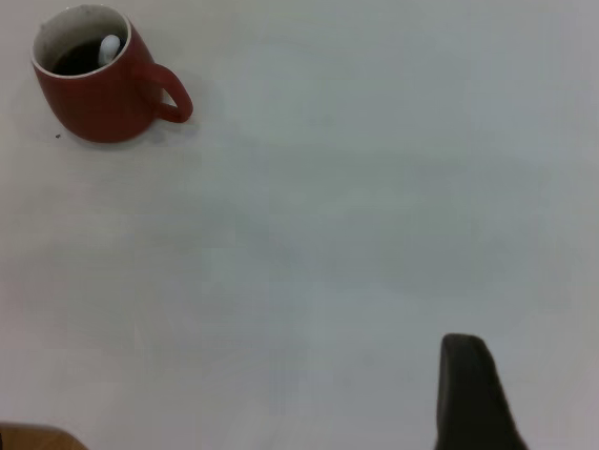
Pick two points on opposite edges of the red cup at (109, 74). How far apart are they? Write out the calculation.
True size: about 9.5 cm
Opposite edges: (54, 111), (147, 50)
Size in the image = sqrt((147 - 54)^2 + (111 - 50)^2) = 111 px
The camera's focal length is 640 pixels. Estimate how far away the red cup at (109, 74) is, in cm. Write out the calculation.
Depth = focal length * true size / size in the image = 640 * 9.5 / 111 = 54.8 cm
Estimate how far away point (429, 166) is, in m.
0.556
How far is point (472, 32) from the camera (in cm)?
63.3
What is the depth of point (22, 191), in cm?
55.1
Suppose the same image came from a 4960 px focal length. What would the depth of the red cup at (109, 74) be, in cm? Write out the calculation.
Depth = focal length * true size / size in the image = 4960 * 9.5 / 111 = 424.5 cm
